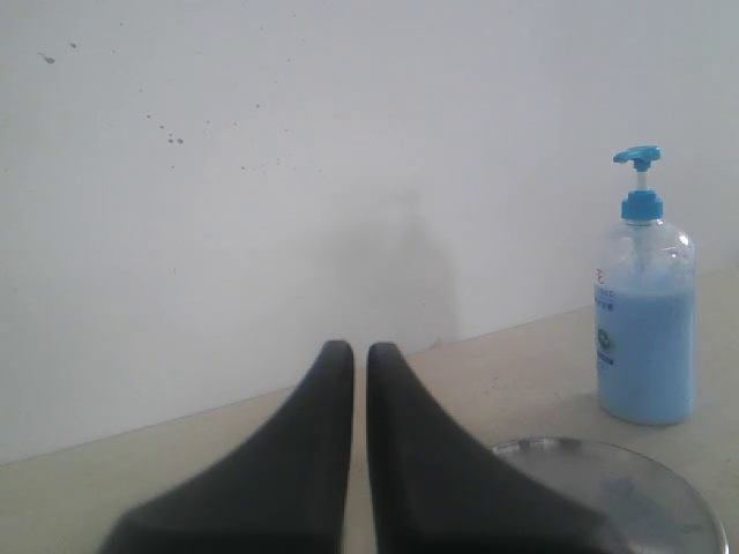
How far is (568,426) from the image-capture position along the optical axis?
1.588 ft

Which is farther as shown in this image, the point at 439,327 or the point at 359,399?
the point at 439,327

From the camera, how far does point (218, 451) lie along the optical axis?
52.0cm

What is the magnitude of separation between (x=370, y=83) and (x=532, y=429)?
35.4 cm

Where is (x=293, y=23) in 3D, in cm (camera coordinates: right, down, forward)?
(-6.7, -20.9, 52.4)

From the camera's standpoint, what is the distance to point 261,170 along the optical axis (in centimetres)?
54.7

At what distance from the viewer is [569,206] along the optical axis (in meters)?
0.68

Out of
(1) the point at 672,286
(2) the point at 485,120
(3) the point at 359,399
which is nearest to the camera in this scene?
(3) the point at 359,399

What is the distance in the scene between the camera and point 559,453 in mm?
429

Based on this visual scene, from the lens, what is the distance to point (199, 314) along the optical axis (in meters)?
0.57

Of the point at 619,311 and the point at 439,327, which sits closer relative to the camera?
the point at 619,311

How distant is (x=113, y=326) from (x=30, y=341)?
71 millimetres

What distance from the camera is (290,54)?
0.53m

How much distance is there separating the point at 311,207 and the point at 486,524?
1.733 feet

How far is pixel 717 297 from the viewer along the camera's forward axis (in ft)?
2.27

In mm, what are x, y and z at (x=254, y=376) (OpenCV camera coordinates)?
(-120, 134, 607)

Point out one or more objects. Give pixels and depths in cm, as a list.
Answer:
- bottle [646, 336]: 44.9 cm

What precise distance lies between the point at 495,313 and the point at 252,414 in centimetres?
30.6
